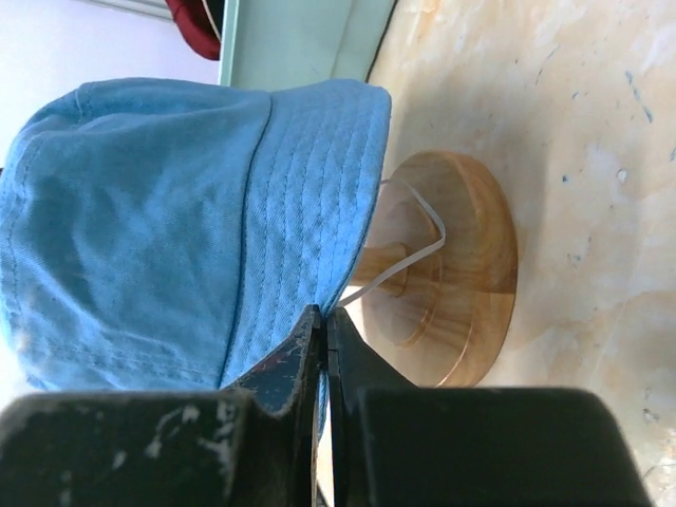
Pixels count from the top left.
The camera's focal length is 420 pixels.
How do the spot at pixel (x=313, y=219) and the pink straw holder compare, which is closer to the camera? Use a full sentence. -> I'd need a view that shows the pink straw holder, and this one doesn't.
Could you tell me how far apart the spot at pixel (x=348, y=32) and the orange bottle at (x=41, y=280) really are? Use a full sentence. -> The camera can't see the orange bottle from here.
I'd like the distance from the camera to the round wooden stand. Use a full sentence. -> The distance from the camera to the round wooden stand is 21.0 cm.
